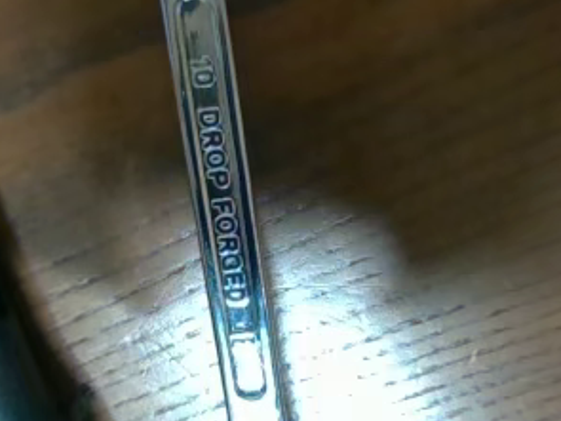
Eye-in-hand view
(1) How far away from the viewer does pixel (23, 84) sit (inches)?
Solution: 4.2 in.
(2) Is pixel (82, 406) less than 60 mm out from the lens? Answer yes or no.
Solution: No.
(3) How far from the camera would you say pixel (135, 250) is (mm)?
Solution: 114 mm.
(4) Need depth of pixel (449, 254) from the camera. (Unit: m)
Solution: 0.113 m.
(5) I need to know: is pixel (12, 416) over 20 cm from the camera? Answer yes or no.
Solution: No.
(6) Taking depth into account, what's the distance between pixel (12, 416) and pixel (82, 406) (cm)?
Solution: 1.9 cm.
